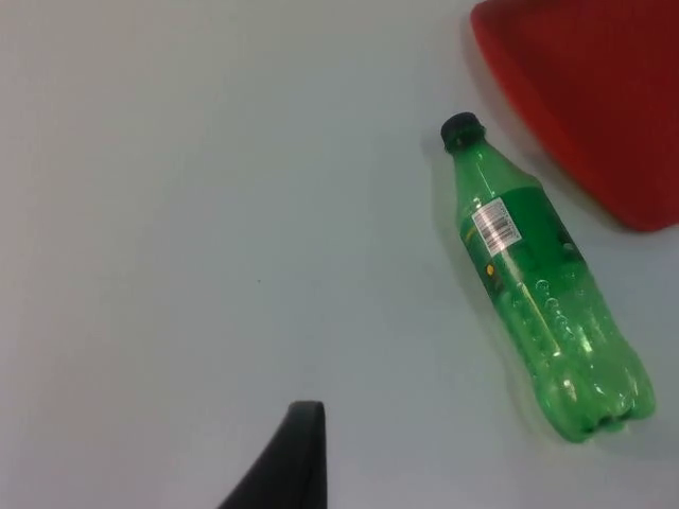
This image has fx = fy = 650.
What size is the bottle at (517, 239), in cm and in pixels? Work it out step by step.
Actual size ≈ 23.8 cm
Opposite edges: (456, 116), (613, 430)
Size in the image = √((613 - 456)² + (430 - 116)²) = 351 px
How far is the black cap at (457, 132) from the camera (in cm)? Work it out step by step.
Actual size ≈ 2.8 cm
Opposite edges: (443, 140), (478, 121)
Size in the image = √((478 - 443)² + (140 - 121)²) = 40 px
Depth = focal length · actual size / size in the image = 650 · 2.8 / 40 = 45.5 cm
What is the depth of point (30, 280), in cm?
43.3
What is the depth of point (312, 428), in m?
0.102
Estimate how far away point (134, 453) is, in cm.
38.5
